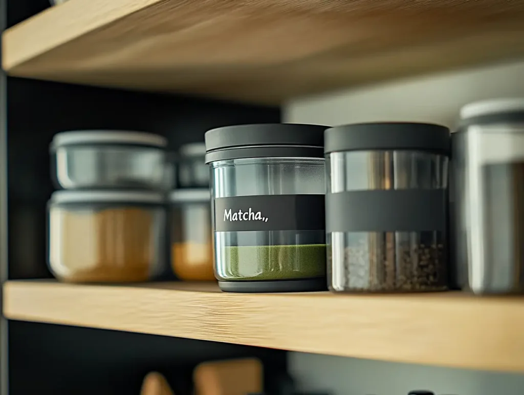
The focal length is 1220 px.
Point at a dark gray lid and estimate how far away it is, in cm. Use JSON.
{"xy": [388, 137], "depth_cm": 92.1}
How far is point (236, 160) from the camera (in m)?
1.029
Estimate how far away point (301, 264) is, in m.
1.005
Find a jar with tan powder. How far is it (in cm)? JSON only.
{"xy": [106, 235], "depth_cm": 125.1}
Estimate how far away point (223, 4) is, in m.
1.015
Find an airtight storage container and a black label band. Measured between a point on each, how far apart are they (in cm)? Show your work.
Airtight storage container: at (388, 207), depth: about 91.6 cm
Black label band: at (387, 211), depth: about 91.6 cm
Difference in the image plane: about 0.2 cm
Depth difference = 91.6 - 91.6 = 0.0 cm
Straight-line distance = sqrt(difference in the image plane^2 + depth difference^2) = sqrt(0.2^2 + 0.0^2) = 0.2 cm
